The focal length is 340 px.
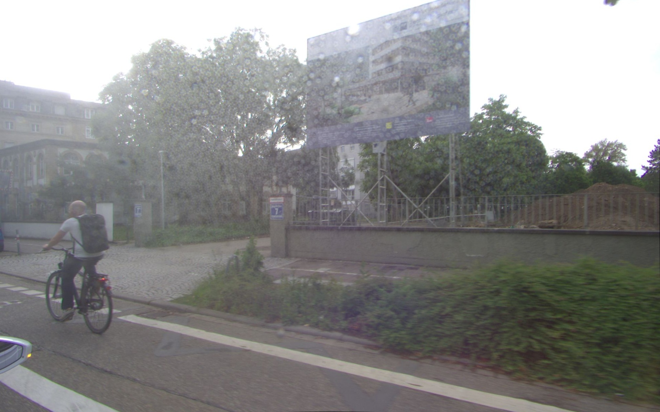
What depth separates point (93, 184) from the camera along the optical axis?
26.9m

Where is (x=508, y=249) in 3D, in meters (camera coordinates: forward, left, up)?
(7.75, -4.10, -0.82)

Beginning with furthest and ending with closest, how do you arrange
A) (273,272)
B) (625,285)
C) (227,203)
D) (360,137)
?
1. (227,203)
2. (360,137)
3. (273,272)
4. (625,285)

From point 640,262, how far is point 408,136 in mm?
5638

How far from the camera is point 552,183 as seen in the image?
6915 centimetres

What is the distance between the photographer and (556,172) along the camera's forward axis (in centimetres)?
7286

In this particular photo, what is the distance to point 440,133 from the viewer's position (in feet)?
29.7

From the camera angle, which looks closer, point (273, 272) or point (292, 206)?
point (273, 272)

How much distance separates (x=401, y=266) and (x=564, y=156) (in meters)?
79.6

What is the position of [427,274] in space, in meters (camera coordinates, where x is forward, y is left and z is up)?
(7.80, -2.24, -1.39)

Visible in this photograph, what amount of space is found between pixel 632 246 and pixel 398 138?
5.66m

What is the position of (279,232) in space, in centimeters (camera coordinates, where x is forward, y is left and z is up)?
(1083, 164, -62)

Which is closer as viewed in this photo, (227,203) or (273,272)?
(273,272)

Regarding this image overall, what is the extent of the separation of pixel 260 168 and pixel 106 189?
50.0 ft

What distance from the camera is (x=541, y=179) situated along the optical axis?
6161 centimetres

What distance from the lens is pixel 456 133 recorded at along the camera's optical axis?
8844 mm

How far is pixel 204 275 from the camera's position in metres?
8.34

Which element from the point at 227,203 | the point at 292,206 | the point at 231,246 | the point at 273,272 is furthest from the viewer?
the point at 227,203

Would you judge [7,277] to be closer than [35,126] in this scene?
Yes

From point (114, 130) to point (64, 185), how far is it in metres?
5.83

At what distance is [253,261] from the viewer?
7216 mm

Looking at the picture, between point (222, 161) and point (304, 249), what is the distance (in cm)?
1158

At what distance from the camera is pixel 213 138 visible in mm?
20508
